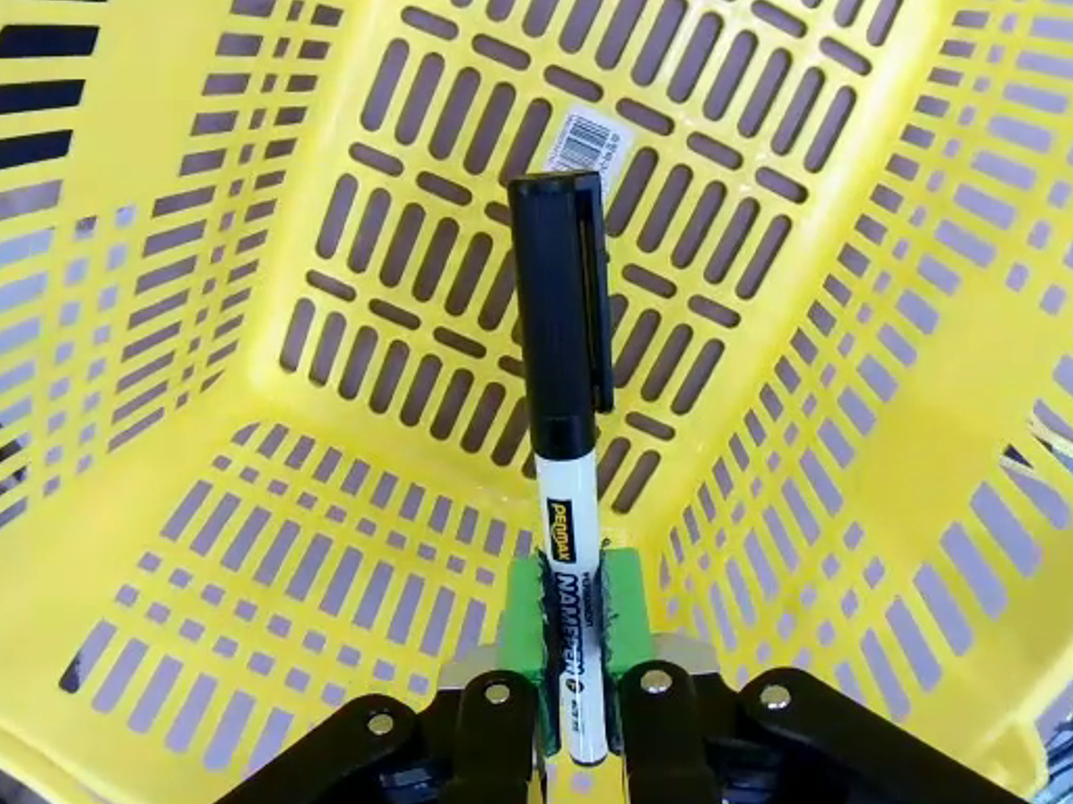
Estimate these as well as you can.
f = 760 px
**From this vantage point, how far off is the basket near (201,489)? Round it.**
26 centimeters

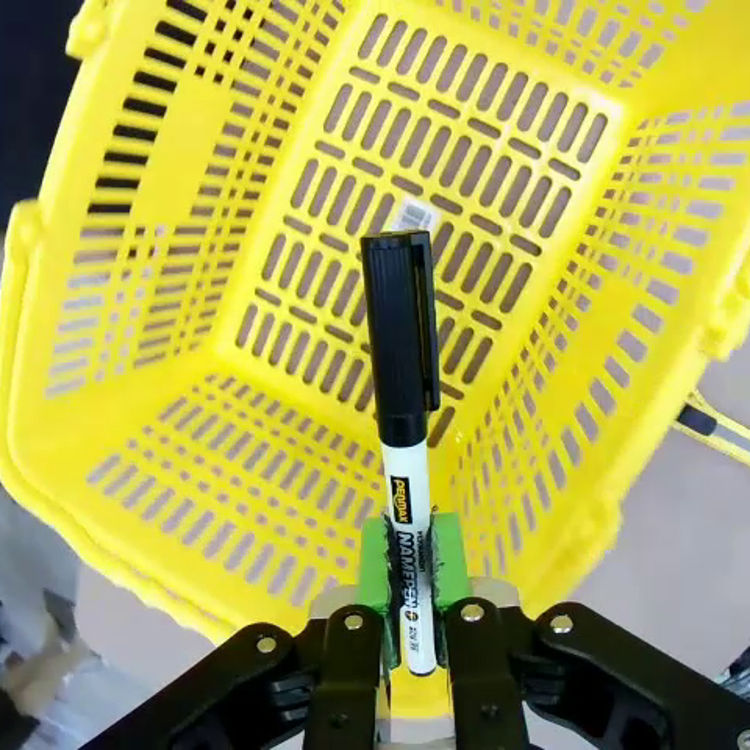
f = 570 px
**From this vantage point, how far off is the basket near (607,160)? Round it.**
31 centimeters

